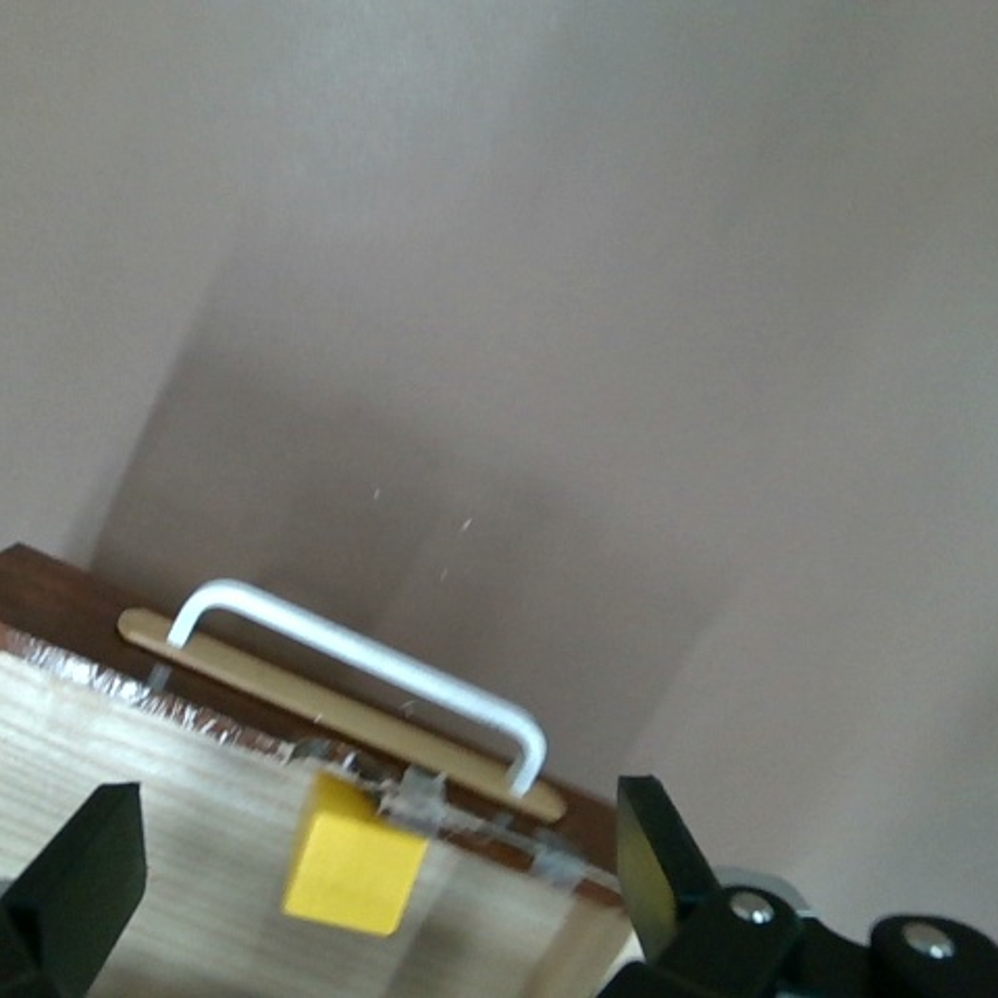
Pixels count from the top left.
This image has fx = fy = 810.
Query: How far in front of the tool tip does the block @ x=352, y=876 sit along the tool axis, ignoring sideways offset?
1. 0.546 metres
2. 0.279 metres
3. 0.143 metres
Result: 3. 0.143 metres
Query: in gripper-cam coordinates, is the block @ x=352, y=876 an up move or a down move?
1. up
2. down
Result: 2. down
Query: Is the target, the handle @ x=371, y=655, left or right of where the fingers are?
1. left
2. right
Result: 1. left
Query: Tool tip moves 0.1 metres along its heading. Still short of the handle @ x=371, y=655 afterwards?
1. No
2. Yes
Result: 2. Yes
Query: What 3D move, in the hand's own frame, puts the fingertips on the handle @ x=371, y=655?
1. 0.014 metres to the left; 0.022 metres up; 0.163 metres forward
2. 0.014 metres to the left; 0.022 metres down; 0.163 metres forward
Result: 2. 0.014 metres to the left; 0.022 metres down; 0.163 metres forward
